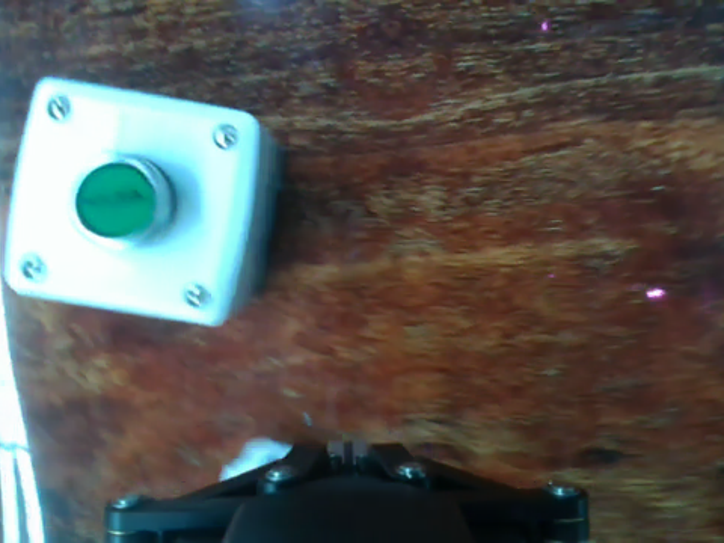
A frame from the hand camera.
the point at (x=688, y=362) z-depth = 29.3cm
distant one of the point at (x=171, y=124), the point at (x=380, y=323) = The point at (x=380, y=323)
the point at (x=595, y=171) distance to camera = 28.7cm
